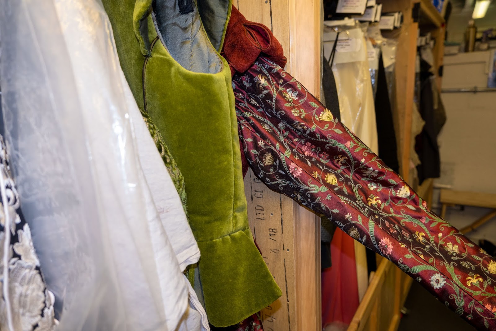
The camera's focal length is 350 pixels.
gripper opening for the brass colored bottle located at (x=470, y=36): 0.09 metres.
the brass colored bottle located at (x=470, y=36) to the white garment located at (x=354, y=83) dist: 2.38 metres.
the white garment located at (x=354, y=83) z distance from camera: 1.52 metres.
